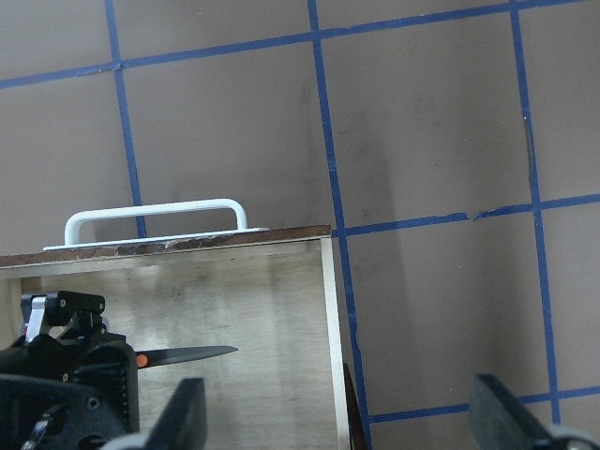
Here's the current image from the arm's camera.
Q: nearer the camera? pixel column 312, row 266 or pixel column 285, row 120
Answer in a sentence.
A: Between pixel column 312, row 266 and pixel column 285, row 120, the one that comes first in depth is pixel column 312, row 266.
Q: Where along the depth axis is pixel column 397, row 95, counting from the camera? Answer in a sentence.
A: Along the camera's viewing axis, pixel column 397, row 95 is 20.7 inches out.
Q: Okay, how far behind pixel column 144, row 304 does pixel column 405, row 382 sit? Answer in a sentence.
A: Compared with pixel column 144, row 304, pixel column 405, row 382 is farther from the lens by 4.4 inches.
Q: Tell me the distance from the viewpoint to pixel column 400, row 118. Answer in a sentence.
A: In this image, the depth of pixel column 400, row 118 is roughly 20.7 inches.
Q: Looking at this photo, what's the depth of pixel column 322, row 378? Answer in a sentence.
A: In camera coordinates, pixel column 322, row 378 has a depth of 16.5 inches.
Q: If you stretched a string from pixel column 312, row 266 straight to pixel column 144, row 304, how long would it be? Answer in a sentence.
A: Measured point to point, pixel column 312, row 266 and pixel column 144, row 304 are 6.8 inches apart.
